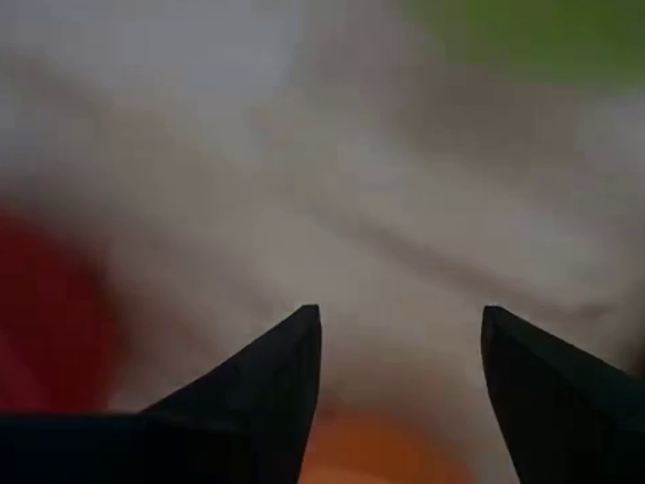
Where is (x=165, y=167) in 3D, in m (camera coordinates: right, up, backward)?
(-0.098, 0.047, -0.283)

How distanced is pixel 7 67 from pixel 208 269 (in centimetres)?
18.0

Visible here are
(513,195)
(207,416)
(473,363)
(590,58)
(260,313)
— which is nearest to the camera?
(207,416)

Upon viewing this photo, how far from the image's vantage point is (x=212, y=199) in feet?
0.921

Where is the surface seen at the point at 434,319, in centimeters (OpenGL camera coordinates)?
(6.9, -4.7, -26.0)

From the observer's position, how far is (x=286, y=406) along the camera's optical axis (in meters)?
0.071

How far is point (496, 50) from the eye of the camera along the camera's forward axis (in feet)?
0.650

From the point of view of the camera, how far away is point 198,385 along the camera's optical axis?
0.214ft

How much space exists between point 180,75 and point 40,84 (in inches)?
4.06

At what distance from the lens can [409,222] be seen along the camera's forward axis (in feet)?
0.800

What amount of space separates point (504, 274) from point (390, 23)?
145mm

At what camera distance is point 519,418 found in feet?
0.266

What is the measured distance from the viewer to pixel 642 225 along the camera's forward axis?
20.3 centimetres

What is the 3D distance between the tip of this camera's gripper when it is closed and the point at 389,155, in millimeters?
143

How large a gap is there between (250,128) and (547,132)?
15.9cm

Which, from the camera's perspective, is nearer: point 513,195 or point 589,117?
point 589,117

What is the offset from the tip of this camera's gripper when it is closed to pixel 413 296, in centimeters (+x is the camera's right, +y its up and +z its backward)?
(3.5, -1.4, -15.2)

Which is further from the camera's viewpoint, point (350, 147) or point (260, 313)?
point (260, 313)

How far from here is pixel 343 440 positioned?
0.310m

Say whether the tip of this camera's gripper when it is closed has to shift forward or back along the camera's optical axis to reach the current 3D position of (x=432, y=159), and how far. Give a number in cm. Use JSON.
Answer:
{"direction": "forward", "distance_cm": 11.9}

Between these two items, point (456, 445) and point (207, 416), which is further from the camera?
point (456, 445)

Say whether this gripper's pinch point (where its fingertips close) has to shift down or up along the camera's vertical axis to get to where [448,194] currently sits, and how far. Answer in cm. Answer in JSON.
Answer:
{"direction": "up", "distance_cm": 4.5}

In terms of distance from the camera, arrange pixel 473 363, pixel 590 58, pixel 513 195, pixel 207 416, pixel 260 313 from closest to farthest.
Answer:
pixel 207 416 < pixel 590 58 < pixel 513 195 < pixel 473 363 < pixel 260 313

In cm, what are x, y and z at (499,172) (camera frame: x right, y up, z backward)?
(9.1, 3.6, -21.8)

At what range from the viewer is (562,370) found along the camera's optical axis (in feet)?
0.222

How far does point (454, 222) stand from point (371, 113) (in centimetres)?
7.4

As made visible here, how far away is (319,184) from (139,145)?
0.121m
